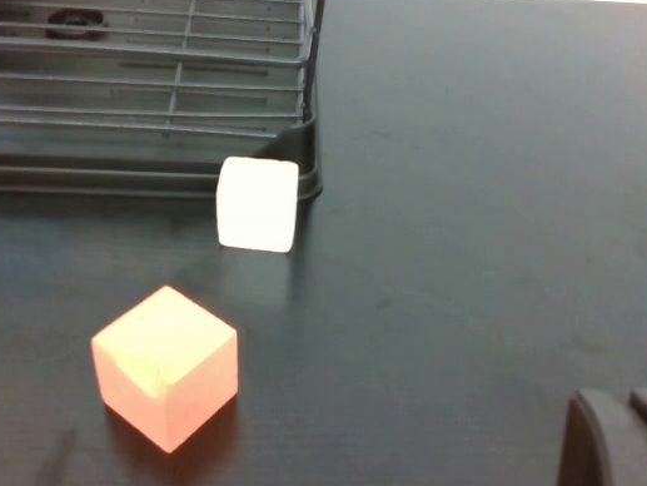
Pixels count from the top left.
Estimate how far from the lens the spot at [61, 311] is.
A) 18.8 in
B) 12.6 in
B) 12.6 in
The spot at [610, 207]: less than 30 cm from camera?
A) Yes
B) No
B) No
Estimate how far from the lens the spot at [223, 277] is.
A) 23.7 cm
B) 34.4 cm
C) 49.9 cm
B) 34.4 cm
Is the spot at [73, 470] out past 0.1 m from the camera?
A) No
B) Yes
B) Yes
